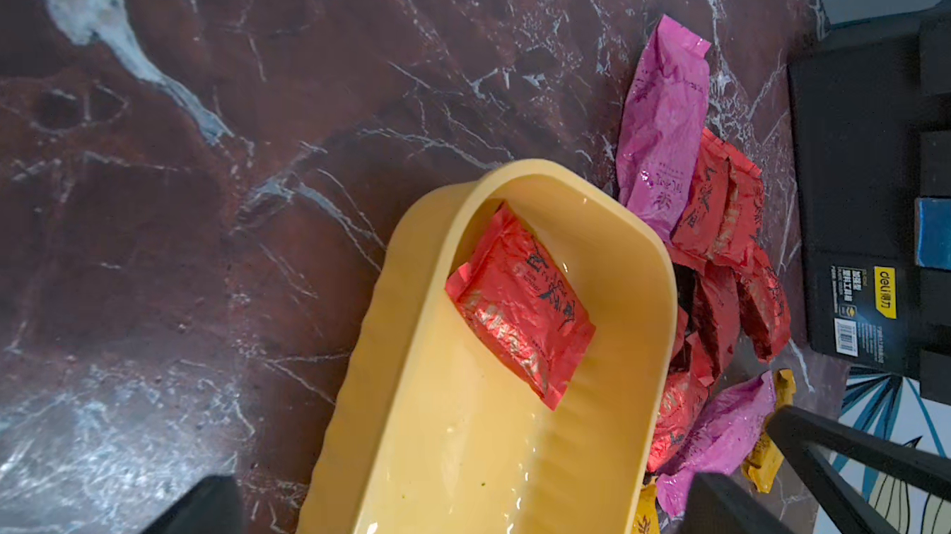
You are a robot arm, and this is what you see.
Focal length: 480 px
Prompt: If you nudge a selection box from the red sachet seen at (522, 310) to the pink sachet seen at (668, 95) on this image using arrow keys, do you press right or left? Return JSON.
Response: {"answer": "right"}

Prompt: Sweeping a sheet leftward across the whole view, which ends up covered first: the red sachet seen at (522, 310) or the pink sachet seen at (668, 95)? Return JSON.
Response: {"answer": "the pink sachet"}

